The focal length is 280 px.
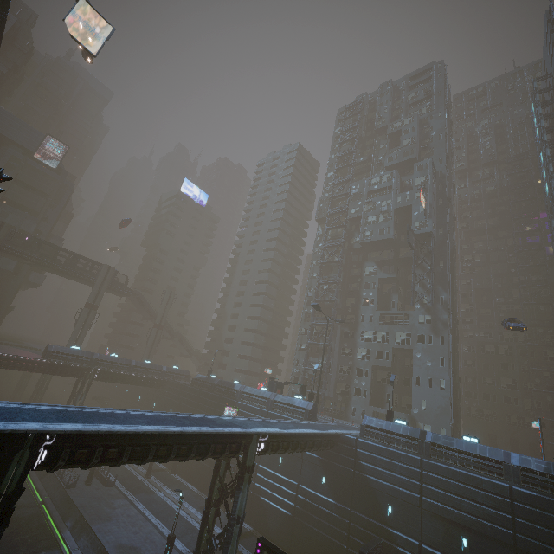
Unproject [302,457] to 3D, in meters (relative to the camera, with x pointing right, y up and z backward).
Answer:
(2.85, -20.13, -30.89)

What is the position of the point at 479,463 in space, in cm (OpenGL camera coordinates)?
(1642, -1515, -2250)

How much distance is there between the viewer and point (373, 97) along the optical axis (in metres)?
69.5

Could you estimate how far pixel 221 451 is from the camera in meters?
17.8

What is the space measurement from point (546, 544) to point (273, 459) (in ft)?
77.9

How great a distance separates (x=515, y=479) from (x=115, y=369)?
50.0 m

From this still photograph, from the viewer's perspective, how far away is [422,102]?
60219mm

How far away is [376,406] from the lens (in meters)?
42.6

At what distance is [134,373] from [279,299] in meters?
36.3

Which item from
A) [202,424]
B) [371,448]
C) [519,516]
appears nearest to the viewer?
[202,424]

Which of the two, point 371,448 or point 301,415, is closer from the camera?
point 371,448

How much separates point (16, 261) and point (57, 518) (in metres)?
46.7

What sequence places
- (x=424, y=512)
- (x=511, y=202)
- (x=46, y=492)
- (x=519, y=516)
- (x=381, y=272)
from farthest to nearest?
(x=511, y=202) > (x=381, y=272) > (x=46, y=492) > (x=424, y=512) > (x=519, y=516)

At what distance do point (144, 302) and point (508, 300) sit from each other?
254 ft

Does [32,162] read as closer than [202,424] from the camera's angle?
No

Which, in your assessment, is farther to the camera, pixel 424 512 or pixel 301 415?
pixel 301 415

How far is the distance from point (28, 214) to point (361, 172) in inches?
2812

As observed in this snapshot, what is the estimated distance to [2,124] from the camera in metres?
56.8

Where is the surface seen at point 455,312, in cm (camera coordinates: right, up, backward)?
(2987, -600, -4628)

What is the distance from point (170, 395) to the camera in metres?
49.3

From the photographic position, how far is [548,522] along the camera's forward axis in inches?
741

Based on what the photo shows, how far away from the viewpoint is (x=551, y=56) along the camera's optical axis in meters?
45.7

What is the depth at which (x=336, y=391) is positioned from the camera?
150 ft
